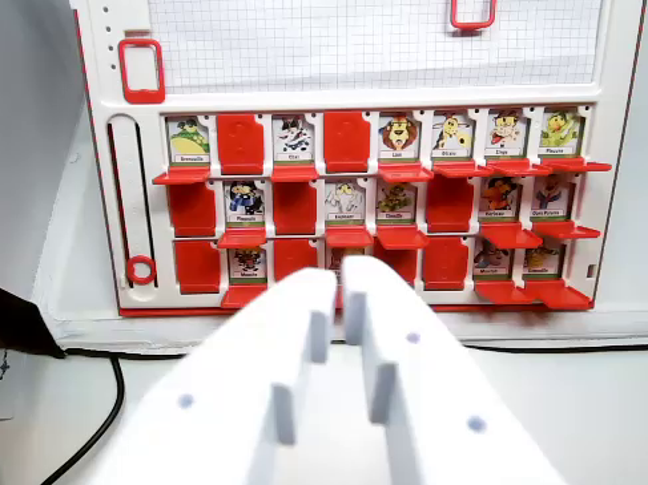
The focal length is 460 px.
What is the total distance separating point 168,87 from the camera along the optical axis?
0.851ft

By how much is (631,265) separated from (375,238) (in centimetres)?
19.5

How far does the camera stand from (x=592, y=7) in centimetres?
25.9

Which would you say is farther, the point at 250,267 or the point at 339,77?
the point at 250,267

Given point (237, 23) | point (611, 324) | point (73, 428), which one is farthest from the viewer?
point (611, 324)

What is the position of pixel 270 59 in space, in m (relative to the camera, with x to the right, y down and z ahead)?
(-0.030, -0.105, 0.258)

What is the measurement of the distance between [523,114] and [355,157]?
4.00 inches

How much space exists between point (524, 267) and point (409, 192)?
0.307ft

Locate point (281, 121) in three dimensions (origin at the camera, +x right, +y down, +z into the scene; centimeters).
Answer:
(-2.6, -7.3, 27.4)

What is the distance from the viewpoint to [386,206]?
11.70 inches

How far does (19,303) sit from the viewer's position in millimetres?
259

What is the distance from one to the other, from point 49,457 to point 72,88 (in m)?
0.29

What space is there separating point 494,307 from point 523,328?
0.02m

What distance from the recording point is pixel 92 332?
0.30m

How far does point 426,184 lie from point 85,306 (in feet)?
0.80

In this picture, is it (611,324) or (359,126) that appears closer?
(359,126)

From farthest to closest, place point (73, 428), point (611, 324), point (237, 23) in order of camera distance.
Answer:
1. point (611, 324)
2. point (73, 428)
3. point (237, 23)

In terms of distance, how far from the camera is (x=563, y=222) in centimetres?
30.0

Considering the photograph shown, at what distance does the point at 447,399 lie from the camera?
66mm

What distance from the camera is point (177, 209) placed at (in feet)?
0.92

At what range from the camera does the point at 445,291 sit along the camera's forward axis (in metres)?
0.31

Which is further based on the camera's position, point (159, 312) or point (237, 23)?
point (159, 312)

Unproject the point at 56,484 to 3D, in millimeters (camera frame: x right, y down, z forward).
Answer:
(-155, 141, 263)
